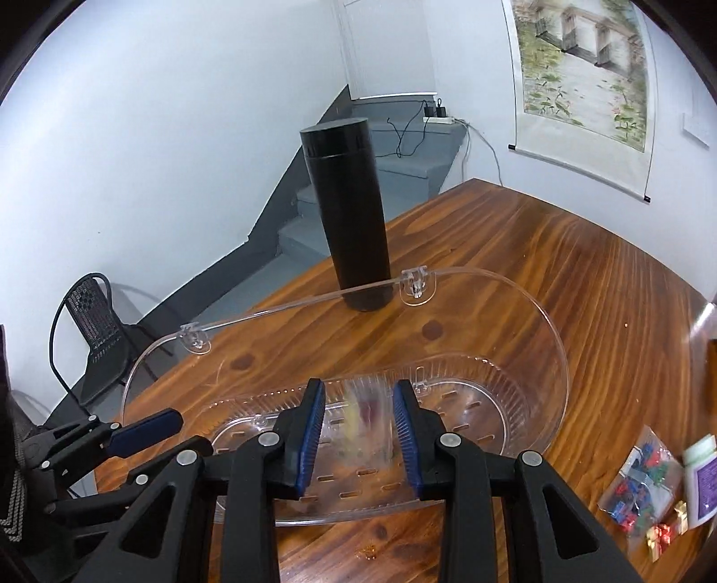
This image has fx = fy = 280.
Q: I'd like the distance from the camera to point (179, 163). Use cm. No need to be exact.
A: Roughly 107cm from the viewpoint.
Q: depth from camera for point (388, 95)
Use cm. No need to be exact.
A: Depth: 139cm.
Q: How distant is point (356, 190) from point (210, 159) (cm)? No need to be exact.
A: I get 147cm.
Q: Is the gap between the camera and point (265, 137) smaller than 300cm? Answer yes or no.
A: Yes
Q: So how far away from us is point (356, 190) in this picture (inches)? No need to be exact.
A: It's about 9in away.
